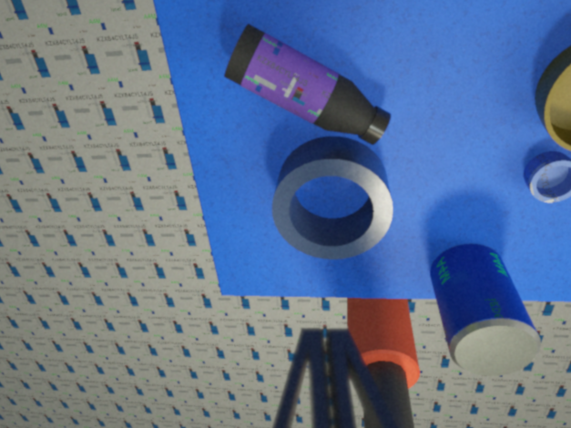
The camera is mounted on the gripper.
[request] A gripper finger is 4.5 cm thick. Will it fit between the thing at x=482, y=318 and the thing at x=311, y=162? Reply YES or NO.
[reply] YES
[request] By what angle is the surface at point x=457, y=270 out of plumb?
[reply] 0 degrees
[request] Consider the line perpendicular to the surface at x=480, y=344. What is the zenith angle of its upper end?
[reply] 0 degrees
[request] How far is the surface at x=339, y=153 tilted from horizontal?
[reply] 90 degrees
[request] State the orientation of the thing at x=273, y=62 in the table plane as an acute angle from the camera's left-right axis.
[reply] 27 degrees
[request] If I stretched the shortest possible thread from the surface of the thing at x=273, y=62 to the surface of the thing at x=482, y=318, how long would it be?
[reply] 15.4 cm
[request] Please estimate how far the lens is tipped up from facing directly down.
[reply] 34 degrees
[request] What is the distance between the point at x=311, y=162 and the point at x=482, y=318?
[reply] 19.3 cm
